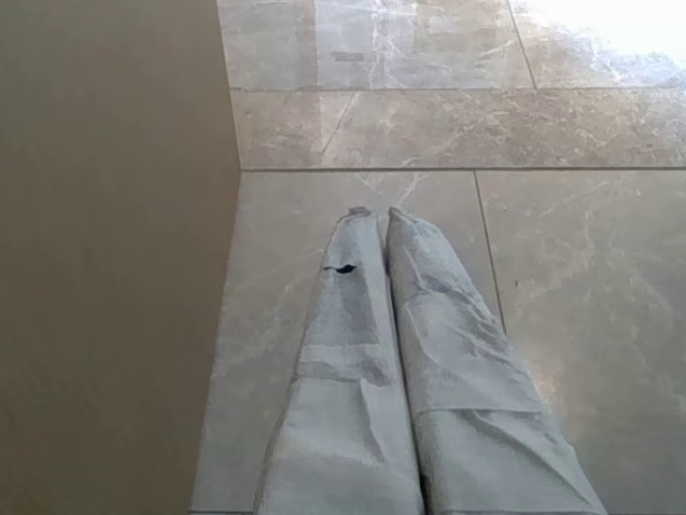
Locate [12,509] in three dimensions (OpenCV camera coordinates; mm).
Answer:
(-186, 141, 384)

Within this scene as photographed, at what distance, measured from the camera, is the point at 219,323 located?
0.983 metres

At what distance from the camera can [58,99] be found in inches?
17.86

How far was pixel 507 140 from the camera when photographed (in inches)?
50.19

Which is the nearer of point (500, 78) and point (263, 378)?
point (263, 378)

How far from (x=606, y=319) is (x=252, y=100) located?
2.532 feet

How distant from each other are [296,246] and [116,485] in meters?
0.585

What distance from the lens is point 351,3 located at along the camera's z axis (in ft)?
5.383

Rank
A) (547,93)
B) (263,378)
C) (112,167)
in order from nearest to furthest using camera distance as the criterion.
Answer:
(112,167) < (263,378) < (547,93)

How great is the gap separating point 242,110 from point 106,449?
3.014 ft

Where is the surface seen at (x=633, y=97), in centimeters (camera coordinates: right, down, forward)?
(55.8, -30.9, 137.0)

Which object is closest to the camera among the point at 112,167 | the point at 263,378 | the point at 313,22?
the point at 112,167

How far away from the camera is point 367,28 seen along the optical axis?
61.40 inches

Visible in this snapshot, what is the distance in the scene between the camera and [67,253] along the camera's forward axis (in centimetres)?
46.5

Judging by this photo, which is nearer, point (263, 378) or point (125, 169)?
point (125, 169)

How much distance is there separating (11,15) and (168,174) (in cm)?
34.3

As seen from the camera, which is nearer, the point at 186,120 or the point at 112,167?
the point at 112,167

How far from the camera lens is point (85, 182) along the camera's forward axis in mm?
498

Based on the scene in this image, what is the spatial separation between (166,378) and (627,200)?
81.8 cm

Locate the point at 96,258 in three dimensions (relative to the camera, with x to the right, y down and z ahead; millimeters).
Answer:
(-186, 0, 520)

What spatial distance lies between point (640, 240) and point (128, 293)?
819 mm

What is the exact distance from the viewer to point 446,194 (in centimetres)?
117.3

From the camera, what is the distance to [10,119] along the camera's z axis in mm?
389
